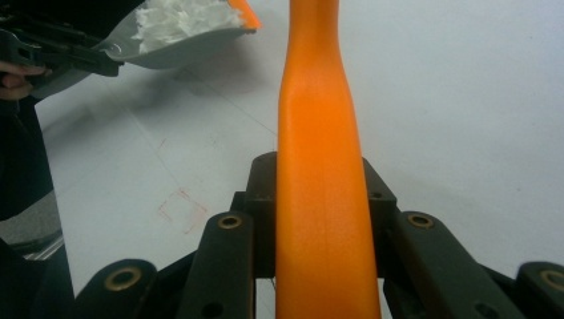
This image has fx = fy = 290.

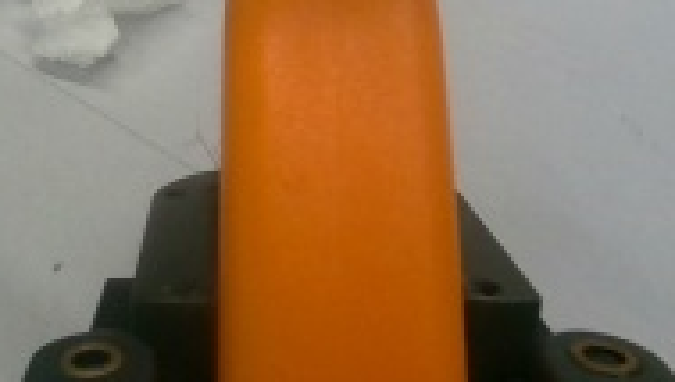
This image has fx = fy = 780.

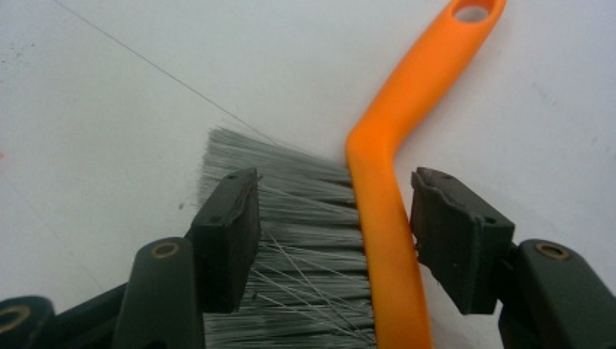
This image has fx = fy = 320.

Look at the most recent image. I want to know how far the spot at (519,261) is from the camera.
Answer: 62 millimeters
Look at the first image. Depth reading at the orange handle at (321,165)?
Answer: 78 millimeters
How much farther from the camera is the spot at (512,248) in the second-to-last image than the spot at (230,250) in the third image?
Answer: 137 millimeters
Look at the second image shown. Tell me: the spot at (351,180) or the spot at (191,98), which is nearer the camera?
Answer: The spot at (351,180)
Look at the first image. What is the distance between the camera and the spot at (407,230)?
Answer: 69 millimeters
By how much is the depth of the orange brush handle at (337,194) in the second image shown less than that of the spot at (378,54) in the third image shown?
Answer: 84 millimeters
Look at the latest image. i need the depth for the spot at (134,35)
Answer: 184 millimeters
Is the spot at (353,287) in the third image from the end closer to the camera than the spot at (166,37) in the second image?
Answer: Yep
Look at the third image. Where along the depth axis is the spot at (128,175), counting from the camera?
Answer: 147 millimeters
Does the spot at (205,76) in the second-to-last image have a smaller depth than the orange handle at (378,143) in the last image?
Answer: Nope
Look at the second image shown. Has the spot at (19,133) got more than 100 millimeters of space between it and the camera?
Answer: Yep
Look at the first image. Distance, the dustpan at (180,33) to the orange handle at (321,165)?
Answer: 241 millimeters
